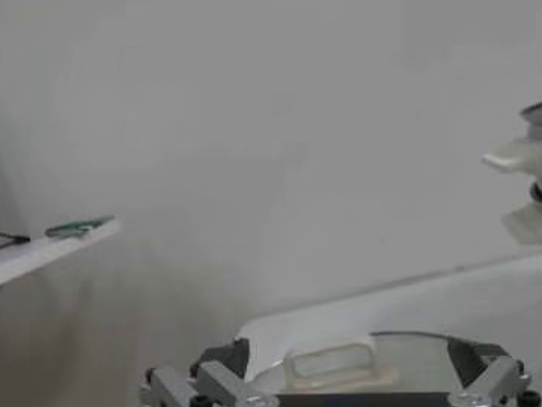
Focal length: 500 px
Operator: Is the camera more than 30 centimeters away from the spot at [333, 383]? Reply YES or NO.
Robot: YES
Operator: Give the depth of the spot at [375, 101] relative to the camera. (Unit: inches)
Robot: 27.0 inches
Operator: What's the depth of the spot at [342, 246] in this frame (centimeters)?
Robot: 73.3 centimeters
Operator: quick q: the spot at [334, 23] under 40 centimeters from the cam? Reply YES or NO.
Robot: NO
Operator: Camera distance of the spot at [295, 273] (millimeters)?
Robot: 759 millimeters
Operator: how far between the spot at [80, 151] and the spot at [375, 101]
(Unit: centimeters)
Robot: 46.3 centimeters
